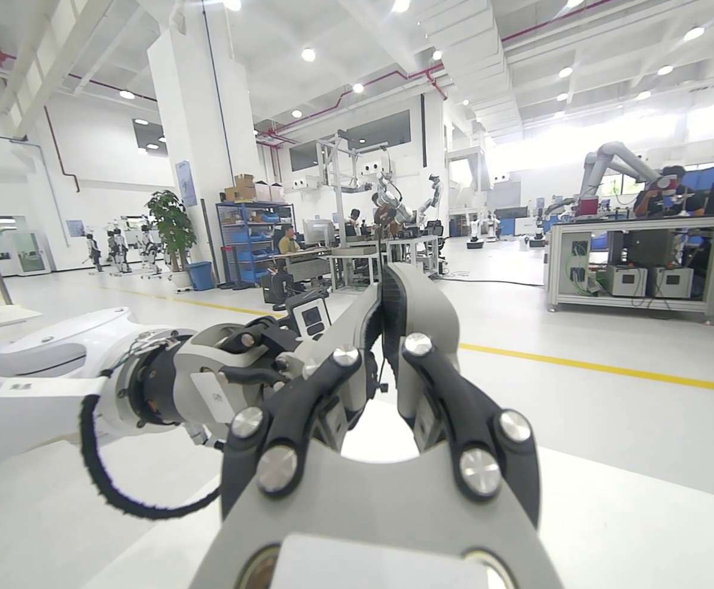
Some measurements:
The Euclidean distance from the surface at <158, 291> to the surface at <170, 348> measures 6.01 m.
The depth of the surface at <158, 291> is 5.15 m.
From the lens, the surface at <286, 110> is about 6.70 m away.
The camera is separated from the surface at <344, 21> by 4.33 m.
